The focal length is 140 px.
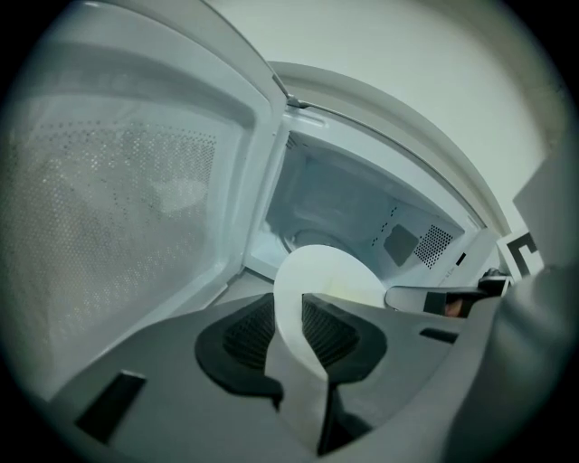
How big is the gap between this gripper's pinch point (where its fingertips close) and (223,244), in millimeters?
95

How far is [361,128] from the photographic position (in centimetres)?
11.1

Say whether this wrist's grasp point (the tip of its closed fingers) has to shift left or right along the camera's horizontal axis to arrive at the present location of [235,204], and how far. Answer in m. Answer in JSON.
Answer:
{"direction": "left", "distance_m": 0.061}

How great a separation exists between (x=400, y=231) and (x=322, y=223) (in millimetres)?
225

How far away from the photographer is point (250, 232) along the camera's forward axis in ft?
0.594

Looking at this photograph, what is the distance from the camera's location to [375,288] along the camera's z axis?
0.463ft

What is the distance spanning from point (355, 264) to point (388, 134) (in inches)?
5.87

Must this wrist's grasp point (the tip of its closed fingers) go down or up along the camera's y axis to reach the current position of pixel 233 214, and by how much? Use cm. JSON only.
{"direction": "up", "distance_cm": 6.9}

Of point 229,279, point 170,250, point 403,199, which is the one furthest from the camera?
point 403,199

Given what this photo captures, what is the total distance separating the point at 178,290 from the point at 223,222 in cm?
8.1

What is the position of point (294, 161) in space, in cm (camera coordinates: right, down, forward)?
(1.2, -16.1, 29.8)

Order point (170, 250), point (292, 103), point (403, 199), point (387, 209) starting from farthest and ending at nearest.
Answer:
point (387, 209) → point (403, 199) → point (292, 103) → point (170, 250)

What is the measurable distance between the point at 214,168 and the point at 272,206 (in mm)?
206

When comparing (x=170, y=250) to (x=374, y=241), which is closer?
(x=170, y=250)

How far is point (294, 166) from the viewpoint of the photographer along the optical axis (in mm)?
314

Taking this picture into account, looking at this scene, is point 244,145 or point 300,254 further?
point 300,254

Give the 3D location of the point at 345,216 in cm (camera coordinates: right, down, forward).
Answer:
(17.6, -4.3, 41.1)

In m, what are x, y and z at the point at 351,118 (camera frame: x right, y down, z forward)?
(0.062, -0.112, 0.108)

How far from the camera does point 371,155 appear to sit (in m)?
0.119

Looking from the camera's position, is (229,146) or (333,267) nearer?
(229,146)

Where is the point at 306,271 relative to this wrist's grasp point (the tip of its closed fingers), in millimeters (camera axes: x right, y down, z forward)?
(9, -12, 22)

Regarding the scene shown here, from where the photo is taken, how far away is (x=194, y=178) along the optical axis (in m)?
0.080

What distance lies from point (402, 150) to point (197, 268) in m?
0.245

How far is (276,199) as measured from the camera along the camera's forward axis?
304 millimetres

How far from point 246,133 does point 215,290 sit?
0.583ft

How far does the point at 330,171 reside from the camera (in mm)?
364

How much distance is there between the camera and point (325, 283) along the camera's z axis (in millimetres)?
134
